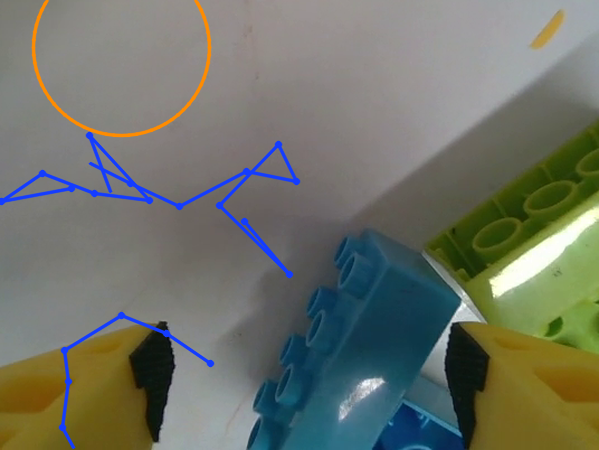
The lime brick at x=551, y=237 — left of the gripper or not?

Nope.

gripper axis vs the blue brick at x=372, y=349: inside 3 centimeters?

Yep.

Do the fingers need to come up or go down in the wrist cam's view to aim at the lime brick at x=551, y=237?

Up.

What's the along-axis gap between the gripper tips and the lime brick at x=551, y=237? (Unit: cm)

1.1 centimeters.

